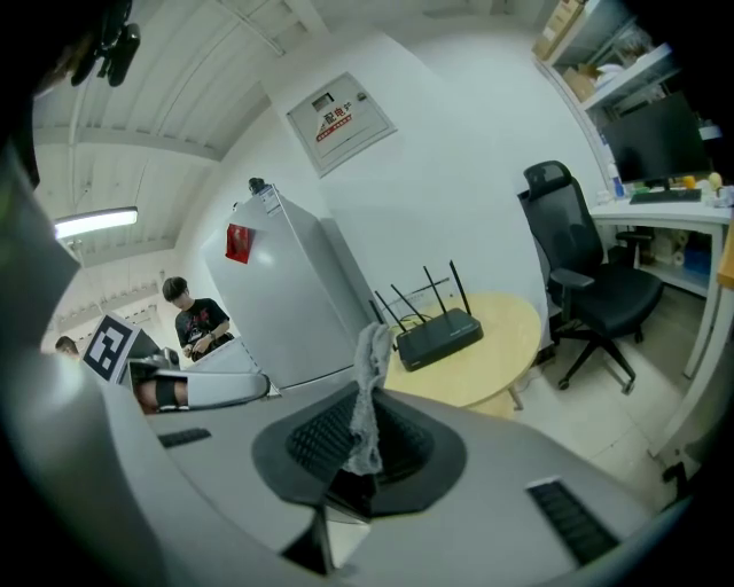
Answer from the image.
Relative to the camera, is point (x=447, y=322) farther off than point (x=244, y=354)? No
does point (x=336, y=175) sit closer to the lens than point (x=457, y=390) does No
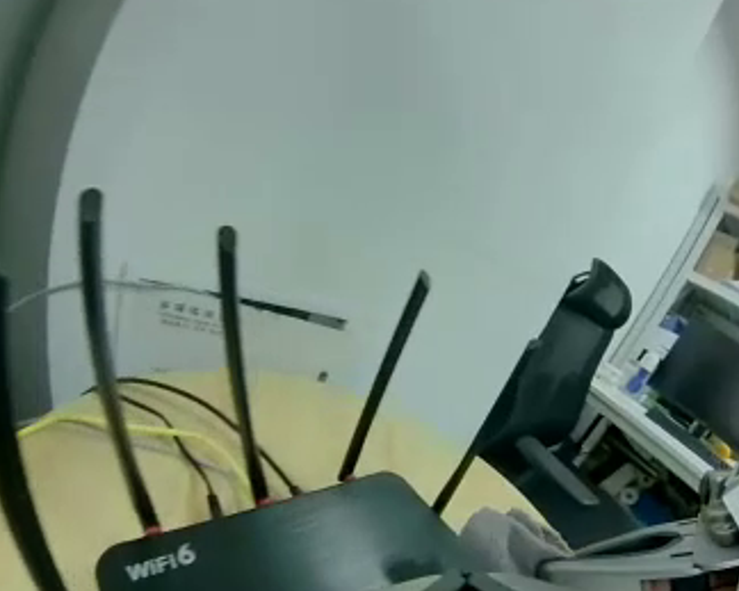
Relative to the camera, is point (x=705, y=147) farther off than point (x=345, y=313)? Yes
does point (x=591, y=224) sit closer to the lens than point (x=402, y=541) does No
